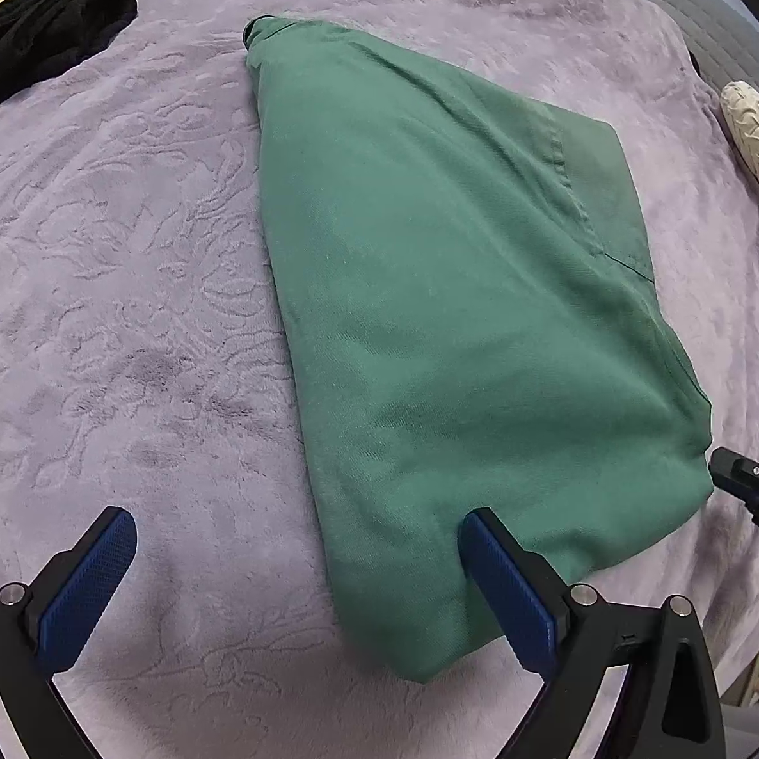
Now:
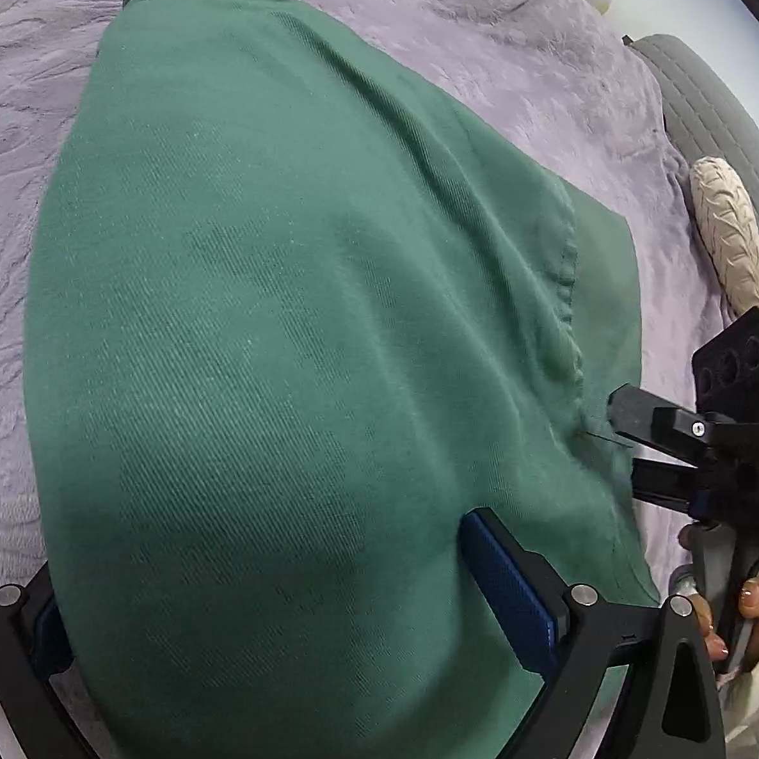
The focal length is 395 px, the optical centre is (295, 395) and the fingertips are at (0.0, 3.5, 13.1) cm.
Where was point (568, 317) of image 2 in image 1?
[567, 184]
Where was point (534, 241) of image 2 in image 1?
[529, 140]
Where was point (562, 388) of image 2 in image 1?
[573, 221]
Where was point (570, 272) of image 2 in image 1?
[560, 156]
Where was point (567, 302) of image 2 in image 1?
[563, 175]
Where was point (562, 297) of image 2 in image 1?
[559, 172]
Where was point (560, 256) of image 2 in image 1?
[550, 147]
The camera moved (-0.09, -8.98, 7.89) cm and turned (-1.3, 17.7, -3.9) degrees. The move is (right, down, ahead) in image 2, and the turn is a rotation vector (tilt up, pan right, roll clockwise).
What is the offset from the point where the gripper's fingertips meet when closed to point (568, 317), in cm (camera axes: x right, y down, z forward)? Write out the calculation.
Same point in image 1: (567, 184)
Lens distortion: too large to triangulate
Depth ≈ 15.1 cm
Right of the camera ≈ 12.8 cm
Down from the camera ≈ -3.7 cm
Offset = (right, down, depth) - fingertips = (12.8, -3.7, 15.1) - (0.0, 3.5, 13.1) = (12.8, -7.2, 2.0) cm
Between the fingers? no
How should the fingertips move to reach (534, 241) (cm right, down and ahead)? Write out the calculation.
Same point in image 1: (529, 140)
Lens distortion: too large to triangulate
Depth ≈ 15.1 cm
Right of the camera ≈ 11.2 cm
Down from the camera ≈ -7.3 cm
Offset = (right, down, depth) - fingertips = (11.2, -7.3, 15.1) - (0.0, 3.5, 13.1) = (11.2, -10.8, 2.0) cm
Between the fingers? no
